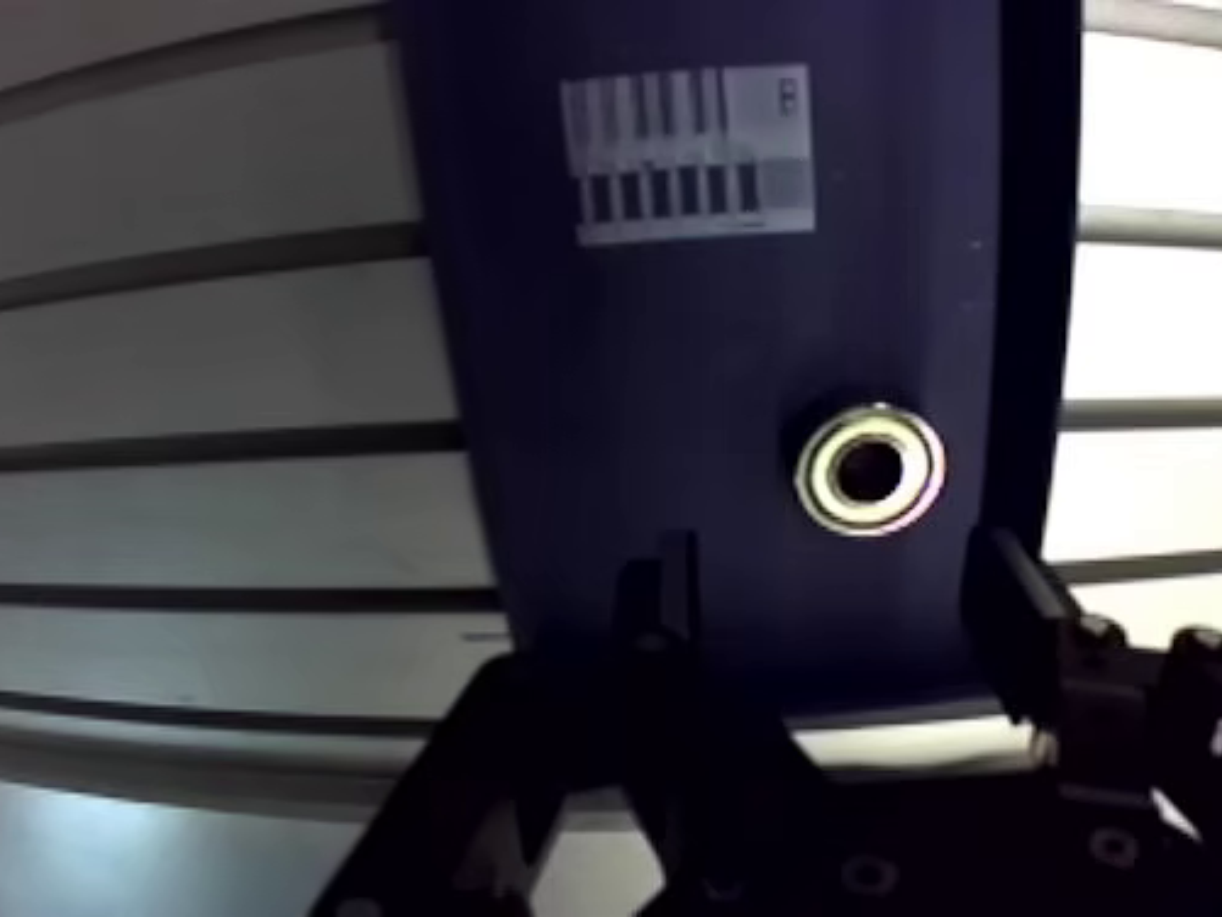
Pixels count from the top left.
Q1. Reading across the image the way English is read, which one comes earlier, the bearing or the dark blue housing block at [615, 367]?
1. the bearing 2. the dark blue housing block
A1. 2

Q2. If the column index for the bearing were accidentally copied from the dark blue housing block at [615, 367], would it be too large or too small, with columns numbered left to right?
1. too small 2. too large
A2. 1

